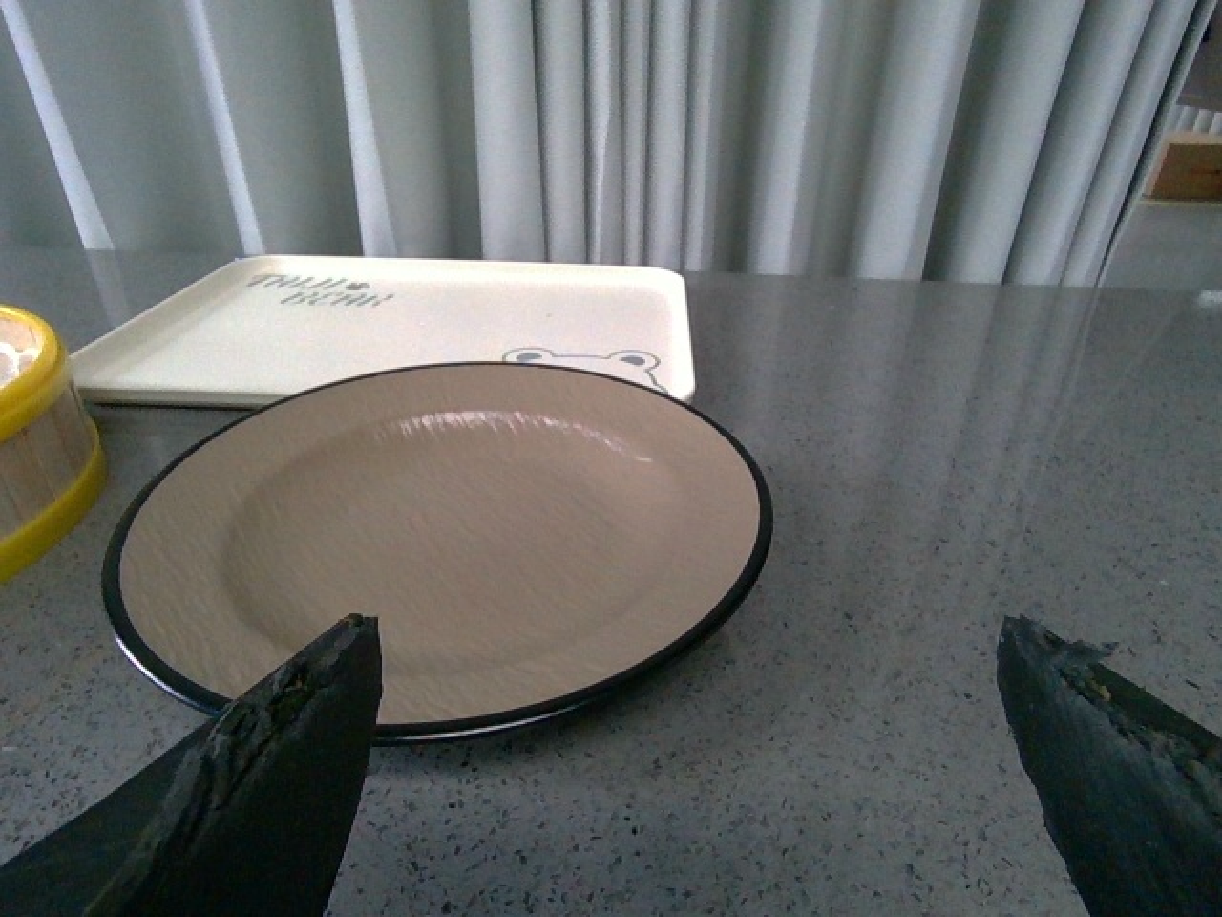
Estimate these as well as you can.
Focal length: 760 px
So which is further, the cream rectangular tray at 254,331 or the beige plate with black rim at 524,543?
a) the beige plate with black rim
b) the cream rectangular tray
b)
